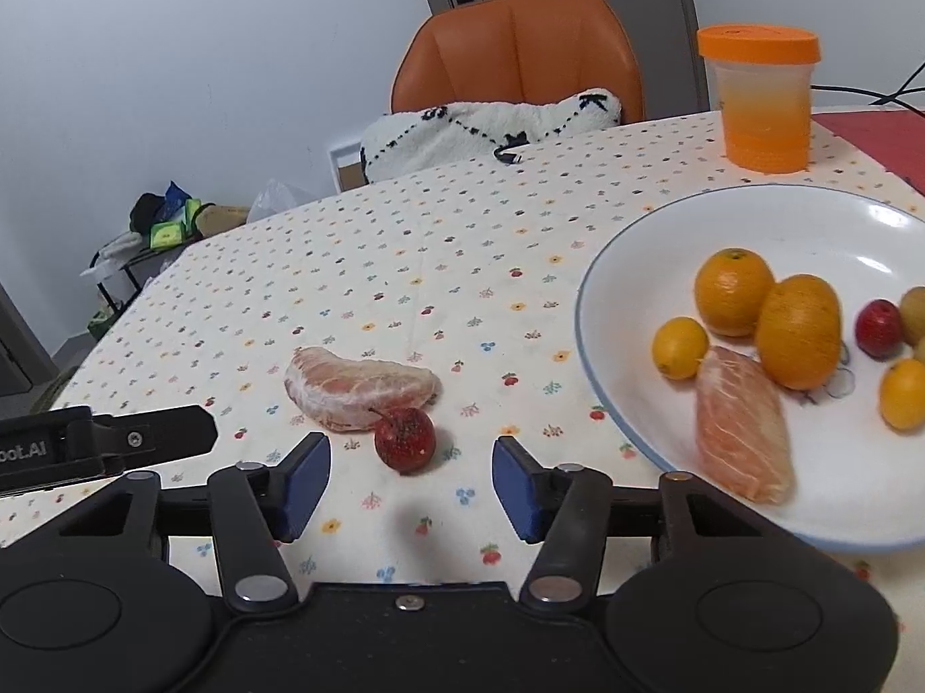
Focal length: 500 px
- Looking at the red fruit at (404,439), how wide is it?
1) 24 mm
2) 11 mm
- 1)
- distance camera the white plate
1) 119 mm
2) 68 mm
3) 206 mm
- 3)
